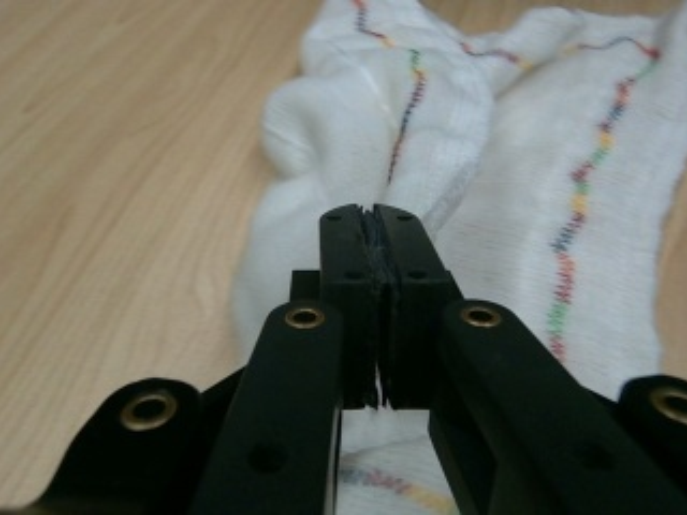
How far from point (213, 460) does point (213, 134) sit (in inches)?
7.29

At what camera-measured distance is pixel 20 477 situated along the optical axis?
142 mm

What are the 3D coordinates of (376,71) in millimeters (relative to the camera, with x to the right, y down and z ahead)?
(14, -77, 193)

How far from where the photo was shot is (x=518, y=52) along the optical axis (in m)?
0.227

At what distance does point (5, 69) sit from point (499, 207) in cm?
26.4

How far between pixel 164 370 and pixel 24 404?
4.8 centimetres

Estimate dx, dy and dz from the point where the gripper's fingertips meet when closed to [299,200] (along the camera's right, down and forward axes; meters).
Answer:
(-0.019, -0.016, 0.064)

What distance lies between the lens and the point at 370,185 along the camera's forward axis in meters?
0.173

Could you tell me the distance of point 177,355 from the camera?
0.524 feet

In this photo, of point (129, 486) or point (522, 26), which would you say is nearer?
point (129, 486)

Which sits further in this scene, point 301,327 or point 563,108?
point 563,108

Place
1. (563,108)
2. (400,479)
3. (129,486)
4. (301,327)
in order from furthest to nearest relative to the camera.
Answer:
(563,108), (400,479), (301,327), (129,486)

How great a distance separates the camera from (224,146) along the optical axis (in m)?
0.208

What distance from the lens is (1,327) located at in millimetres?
169

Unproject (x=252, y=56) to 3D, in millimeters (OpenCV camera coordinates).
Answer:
(-47, -103, 239)

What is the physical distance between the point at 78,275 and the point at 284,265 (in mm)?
85

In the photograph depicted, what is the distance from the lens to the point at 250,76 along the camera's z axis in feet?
0.758

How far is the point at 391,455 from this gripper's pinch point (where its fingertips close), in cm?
6.1

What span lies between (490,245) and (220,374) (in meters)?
0.105

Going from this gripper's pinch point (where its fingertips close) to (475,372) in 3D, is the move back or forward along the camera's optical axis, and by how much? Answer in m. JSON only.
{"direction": "back", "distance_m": 0.042}

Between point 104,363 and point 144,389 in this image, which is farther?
point 104,363

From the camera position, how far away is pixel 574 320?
15.4cm

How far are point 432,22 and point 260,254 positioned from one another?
137 mm

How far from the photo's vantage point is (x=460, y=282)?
0.163 m

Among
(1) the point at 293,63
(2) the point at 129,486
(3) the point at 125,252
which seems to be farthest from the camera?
(1) the point at 293,63

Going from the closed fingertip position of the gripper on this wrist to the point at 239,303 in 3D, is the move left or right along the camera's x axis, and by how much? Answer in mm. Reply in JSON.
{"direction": "left", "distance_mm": 39}

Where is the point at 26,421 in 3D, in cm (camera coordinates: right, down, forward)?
(-10.5, 5.4, 15.1)
